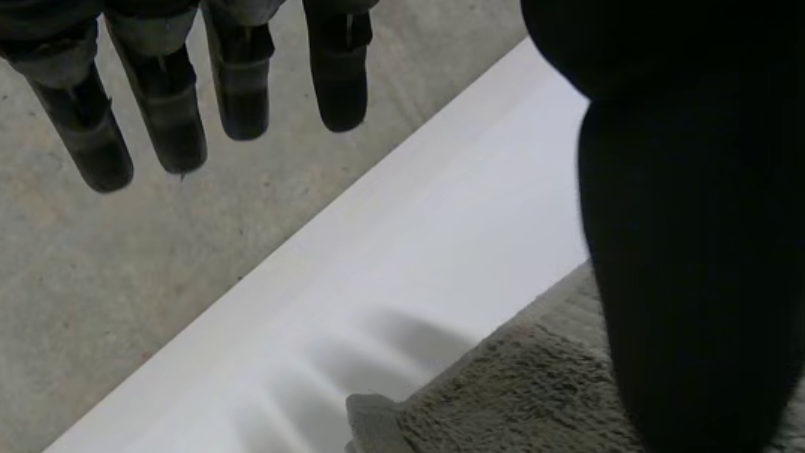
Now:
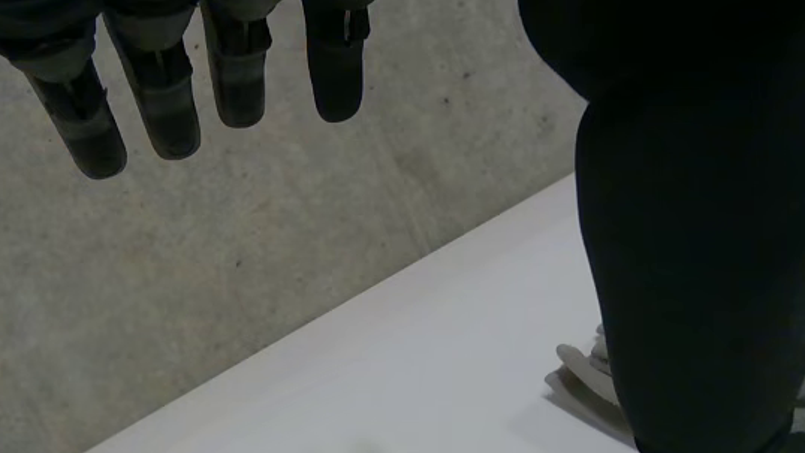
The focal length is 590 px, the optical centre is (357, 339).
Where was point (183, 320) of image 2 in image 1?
[126, 264]
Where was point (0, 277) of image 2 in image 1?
out of view
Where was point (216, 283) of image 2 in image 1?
[158, 206]
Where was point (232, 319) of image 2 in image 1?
[190, 251]
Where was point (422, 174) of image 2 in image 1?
[397, 19]
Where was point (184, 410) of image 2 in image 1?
[153, 378]
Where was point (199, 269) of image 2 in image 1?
[132, 192]
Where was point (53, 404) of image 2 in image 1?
out of view
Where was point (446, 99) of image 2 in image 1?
out of view
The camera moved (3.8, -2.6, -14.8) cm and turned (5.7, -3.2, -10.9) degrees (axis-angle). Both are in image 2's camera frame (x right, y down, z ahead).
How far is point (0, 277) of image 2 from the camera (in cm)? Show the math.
In image 1: out of view, so can't triangulate
Depth ≈ 60.1 cm
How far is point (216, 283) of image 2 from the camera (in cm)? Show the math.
In image 1: (158, 206)
Lens distortion: small
With the camera's turn undone = (158, 206) rotated by (-5.7, 3.2, 10.9) degrees = (219, 237)
Shift in y = 237 - 283 = -46 px
Pixels from centre = 237 - 339 = -102 px
Depth = (focal length × move down - pixels from centre × move ahead) / shift = (590 × (-2.6) - (-102) × (-14.8)) / (-46) = (-1534 - 1509.6) / (-46) = -3043.6 / (-46) = 66.2 cm
